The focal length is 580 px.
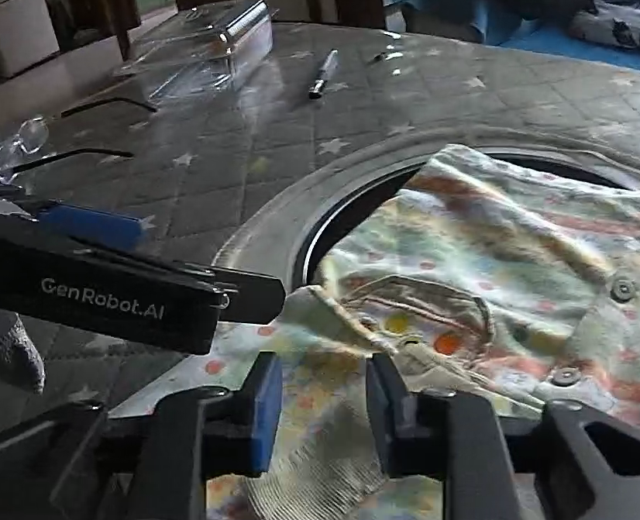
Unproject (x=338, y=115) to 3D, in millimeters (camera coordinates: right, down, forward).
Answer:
(16, -128, 502)

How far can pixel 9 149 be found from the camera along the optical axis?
0.533m

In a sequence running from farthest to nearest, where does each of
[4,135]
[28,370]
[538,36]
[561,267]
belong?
[538,36]
[4,135]
[561,267]
[28,370]

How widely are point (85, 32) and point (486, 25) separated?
3.825 m

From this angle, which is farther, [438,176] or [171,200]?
[171,200]

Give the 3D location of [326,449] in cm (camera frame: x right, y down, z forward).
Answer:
(0.3, 7.5, 22.0)

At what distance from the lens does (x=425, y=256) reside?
324 mm

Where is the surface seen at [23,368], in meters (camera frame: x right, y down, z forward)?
(-0.106, 0.040, 0.185)

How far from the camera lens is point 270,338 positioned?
271 millimetres

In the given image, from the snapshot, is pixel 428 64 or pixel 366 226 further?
pixel 428 64

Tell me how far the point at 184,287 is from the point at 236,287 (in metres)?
0.053

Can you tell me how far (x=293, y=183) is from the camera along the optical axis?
418 millimetres

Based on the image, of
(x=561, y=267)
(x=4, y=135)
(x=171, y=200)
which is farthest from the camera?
(x=4, y=135)

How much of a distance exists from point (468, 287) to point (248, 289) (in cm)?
13.5

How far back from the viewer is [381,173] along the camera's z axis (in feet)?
1.359

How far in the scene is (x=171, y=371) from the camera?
26.4 cm

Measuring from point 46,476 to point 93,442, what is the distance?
0.047 ft

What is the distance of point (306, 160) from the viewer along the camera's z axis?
0.445m

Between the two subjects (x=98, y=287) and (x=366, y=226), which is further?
(x=366, y=226)

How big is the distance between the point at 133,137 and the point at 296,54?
0.242 meters

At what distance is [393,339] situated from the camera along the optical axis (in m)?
0.278

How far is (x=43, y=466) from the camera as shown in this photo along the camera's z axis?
0.221 feet

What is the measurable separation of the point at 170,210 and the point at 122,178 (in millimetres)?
89
